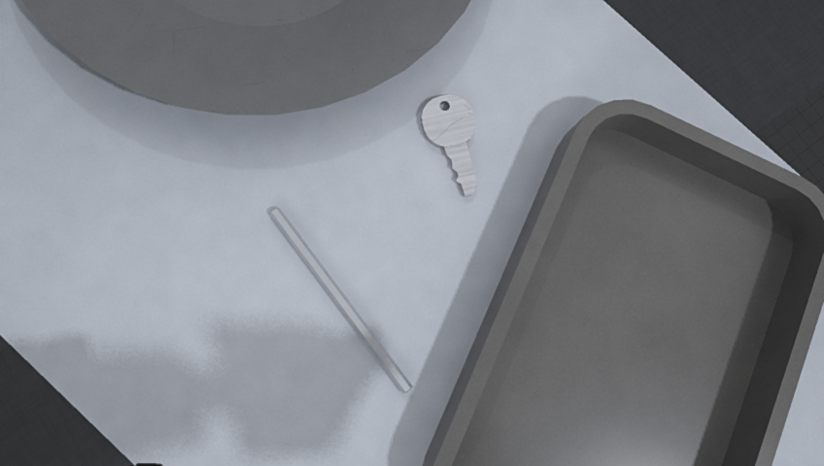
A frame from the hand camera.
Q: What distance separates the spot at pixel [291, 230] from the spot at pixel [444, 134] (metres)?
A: 0.068
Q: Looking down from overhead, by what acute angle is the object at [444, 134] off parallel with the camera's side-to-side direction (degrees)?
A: 76
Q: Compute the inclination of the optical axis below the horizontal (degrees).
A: 79
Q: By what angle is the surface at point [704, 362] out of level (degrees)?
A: 0
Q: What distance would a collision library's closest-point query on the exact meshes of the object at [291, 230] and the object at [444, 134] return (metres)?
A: 0.058
